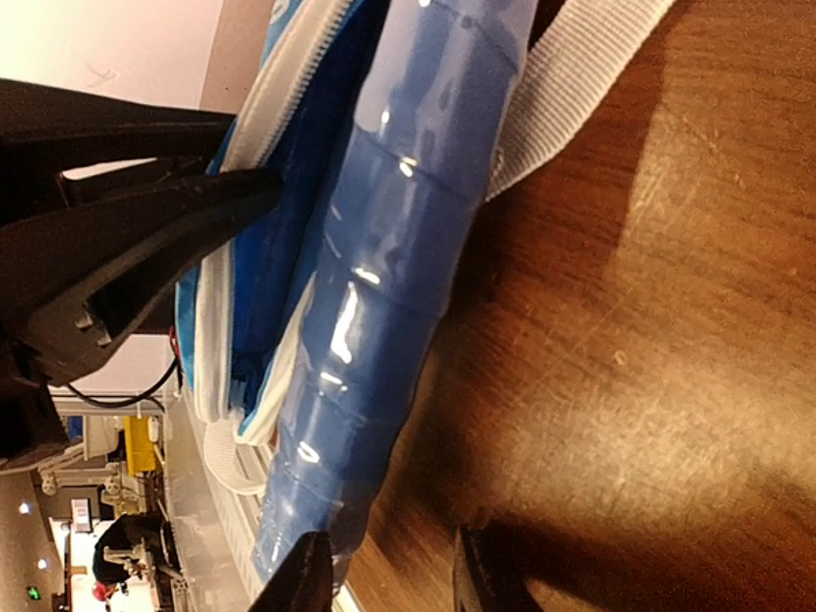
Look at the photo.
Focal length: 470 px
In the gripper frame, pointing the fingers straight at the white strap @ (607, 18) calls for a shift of 3.8 centimeters right and 10.7 centimeters up.
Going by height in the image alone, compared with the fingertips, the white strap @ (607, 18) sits higher.
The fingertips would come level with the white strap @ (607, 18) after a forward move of 1.8 centimeters.
